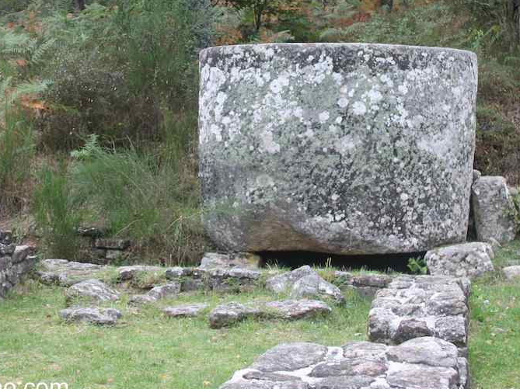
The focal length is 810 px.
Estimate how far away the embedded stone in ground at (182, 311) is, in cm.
573.4
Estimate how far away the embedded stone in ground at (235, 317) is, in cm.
546.1
